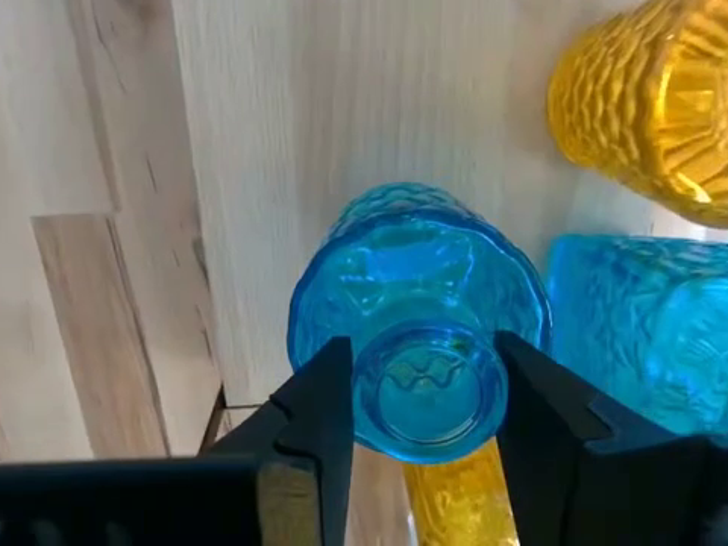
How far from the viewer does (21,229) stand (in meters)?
0.243

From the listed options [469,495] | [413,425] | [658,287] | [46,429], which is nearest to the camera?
[413,425]

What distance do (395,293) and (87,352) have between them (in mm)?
226

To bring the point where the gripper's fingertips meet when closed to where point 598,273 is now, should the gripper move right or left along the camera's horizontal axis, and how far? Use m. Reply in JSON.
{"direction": "right", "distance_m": 0.068}

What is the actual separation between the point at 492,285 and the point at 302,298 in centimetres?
4.2

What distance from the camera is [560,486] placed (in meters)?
0.069

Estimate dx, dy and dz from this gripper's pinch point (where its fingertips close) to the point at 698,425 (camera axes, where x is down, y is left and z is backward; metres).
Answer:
(0.022, -0.077, -0.022)

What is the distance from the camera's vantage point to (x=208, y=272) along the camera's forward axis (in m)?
0.212

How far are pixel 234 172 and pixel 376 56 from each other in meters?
0.071

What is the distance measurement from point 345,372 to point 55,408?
260mm

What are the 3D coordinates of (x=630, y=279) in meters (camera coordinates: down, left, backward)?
(0.002, -0.080, -0.147)

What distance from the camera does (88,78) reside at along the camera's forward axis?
0.223m

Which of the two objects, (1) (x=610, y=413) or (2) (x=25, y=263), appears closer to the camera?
(1) (x=610, y=413)

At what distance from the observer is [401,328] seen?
0.090 meters

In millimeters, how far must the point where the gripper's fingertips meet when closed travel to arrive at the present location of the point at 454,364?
21

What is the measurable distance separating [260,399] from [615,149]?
18.1 centimetres

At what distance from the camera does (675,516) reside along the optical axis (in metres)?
0.046

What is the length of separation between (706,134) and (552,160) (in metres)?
0.086

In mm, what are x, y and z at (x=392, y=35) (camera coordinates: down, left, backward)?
(-90, -11, -187)

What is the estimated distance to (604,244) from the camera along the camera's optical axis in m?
0.177

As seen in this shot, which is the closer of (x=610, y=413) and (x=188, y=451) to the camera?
(x=610, y=413)

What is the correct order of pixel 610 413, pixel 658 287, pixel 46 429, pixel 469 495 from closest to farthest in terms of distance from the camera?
1. pixel 610 413
2. pixel 658 287
3. pixel 469 495
4. pixel 46 429

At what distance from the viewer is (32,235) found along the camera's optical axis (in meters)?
0.245

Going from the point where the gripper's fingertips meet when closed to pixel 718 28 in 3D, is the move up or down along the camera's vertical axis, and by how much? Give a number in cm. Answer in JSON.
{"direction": "up", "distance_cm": 7.7}

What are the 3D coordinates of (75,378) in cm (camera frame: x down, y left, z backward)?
(5.8, 15.8, -27.2)

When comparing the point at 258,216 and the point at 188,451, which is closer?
the point at 258,216

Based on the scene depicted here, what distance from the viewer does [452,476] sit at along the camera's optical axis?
252 millimetres
